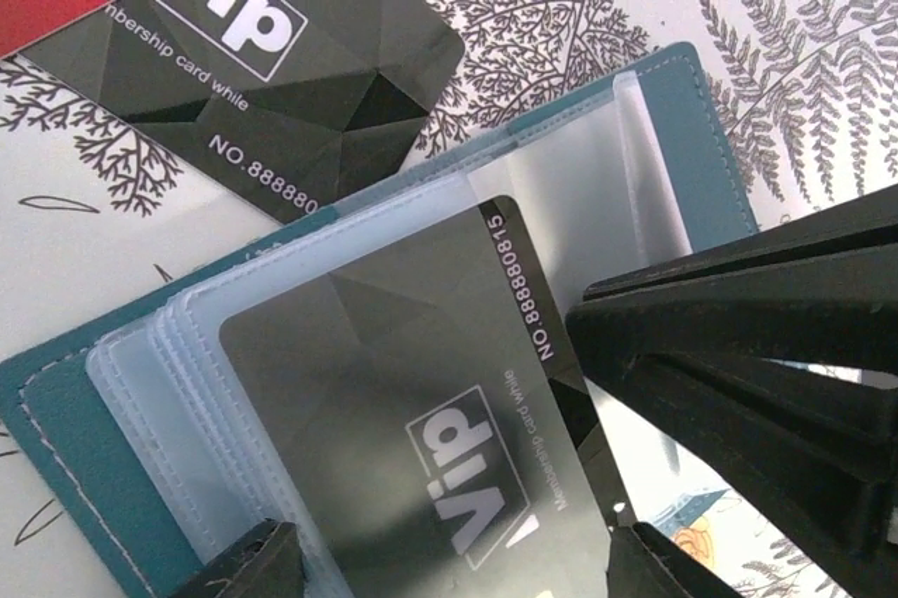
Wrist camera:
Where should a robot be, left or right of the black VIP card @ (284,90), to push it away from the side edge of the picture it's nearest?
left
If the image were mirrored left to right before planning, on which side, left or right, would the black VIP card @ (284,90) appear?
right
